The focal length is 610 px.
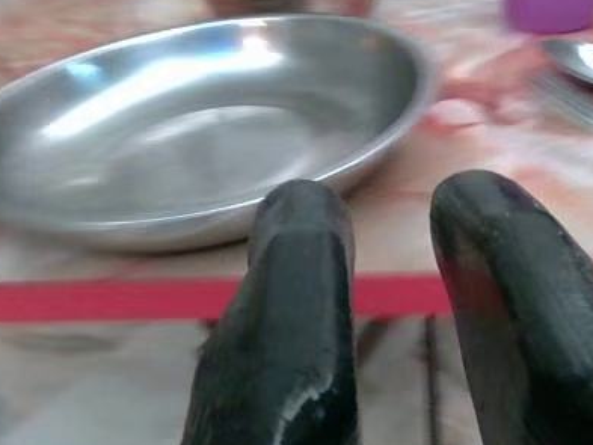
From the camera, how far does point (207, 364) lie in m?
0.075

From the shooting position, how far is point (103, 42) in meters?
0.466

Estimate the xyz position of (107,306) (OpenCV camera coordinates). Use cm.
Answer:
(-6.1, 2.8, 20.3)

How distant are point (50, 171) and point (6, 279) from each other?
0.076m

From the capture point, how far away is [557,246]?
0.071 m

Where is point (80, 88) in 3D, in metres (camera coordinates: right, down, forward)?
(-0.102, -0.064, 0.297)

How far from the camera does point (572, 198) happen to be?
0.209m

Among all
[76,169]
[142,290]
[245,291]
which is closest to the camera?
[245,291]

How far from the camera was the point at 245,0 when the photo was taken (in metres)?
0.327

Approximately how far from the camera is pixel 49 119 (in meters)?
0.286

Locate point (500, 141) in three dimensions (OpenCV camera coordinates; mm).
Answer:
(85, -34, 250)

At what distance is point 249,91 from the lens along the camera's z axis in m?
0.309

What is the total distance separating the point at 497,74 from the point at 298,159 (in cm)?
13.2

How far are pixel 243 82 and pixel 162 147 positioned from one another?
0.059 m

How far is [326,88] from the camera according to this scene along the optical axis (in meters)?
0.295

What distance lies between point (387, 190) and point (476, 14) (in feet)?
0.817

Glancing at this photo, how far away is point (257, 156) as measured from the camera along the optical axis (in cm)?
26.1

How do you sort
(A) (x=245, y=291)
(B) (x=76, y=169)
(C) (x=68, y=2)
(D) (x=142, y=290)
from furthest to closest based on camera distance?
(C) (x=68, y=2) > (B) (x=76, y=169) > (D) (x=142, y=290) > (A) (x=245, y=291)

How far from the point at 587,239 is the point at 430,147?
0.268 feet

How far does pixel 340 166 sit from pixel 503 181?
0.354 feet

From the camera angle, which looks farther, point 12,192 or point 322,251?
point 12,192

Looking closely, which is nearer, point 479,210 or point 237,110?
point 479,210

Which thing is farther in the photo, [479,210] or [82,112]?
[82,112]
